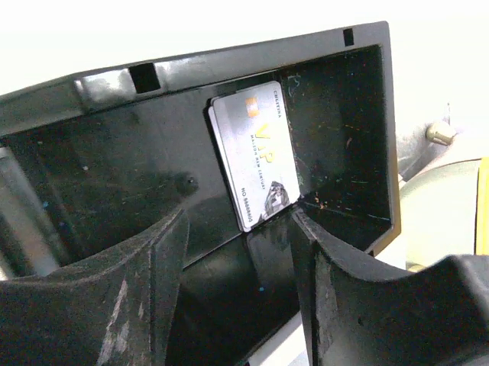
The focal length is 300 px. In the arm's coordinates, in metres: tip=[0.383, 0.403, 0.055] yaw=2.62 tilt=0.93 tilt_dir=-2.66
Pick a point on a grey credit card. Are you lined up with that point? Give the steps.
Grey credit card: at (252, 152)
Going straight down, the gripper lands at: (206, 200)
Error right in the image: about 0.033 m
Error up in the image: about 0.028 m
Image right, in the arm's axes = (cos(yaw), sin(yaw)) = (cos(2.62), sin(2.62)) = (-0.867, 0.498)
Image up, in the arm's axes = (-sin(yaw), cos(yaw)) = (-0.498, -0.867)
Move = error right * image right + error up * image up = 0.033 * (-0.867, 0.498) + 0.028 * (-0.498, -0.867) = (-0.043, -0.008) m
Target = tip + move = (0.383, 0.403) + (-0.043, -0.008) = (0.340, 0.395) m
Length of the move = sqrt((-0.043)^2 + (-0.008)^2) = 0.044 m
Lined up (within 0.02 m)? 0.044 >= 0.02, so no
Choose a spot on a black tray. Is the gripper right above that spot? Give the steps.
Black tray: at (336, 145)
Going straight down, the gripper lands at: (206, 200)
Error right in the image: about 0.065 m
Error up in the image: about 0.034 m
Image right, in the arm's axes = (cos(yaw), sin(yaw)) = (cos(2.62), sin(2.62)) = (-0.867, 0.498)
Image up, in the arm's axes = (-sin(yaw), cos(yaw)) = (-0.498, -0.867)
Move = error right * image right + error up * image up = 0.065 * (-0.867, 0.498) + 0.034 * (-0.498, -0.867) = (-0.073, 0.003) m
Target = tip + move = (0.383, 0.403) + (-0.073, 0.003) = (0.310, 0.406) m
Length of the move = sqrt((-0.073)^2 + 0.003^2) = 0.073 m
Lined up (within 0.02 m)? 0.073 >= 0.02, so no
